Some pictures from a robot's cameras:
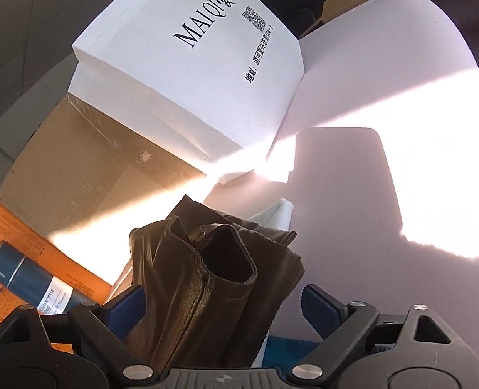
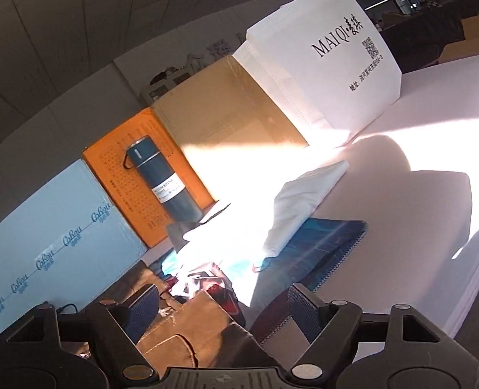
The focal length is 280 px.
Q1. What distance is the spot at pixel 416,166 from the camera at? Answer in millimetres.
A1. 283

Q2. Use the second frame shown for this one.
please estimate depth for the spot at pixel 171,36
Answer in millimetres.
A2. 4093

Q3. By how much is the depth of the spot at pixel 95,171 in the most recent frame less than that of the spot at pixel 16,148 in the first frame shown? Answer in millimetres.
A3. 2510

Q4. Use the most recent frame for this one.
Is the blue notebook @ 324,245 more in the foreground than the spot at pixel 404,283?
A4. no

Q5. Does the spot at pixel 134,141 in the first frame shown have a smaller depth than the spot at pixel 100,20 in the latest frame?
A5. yes

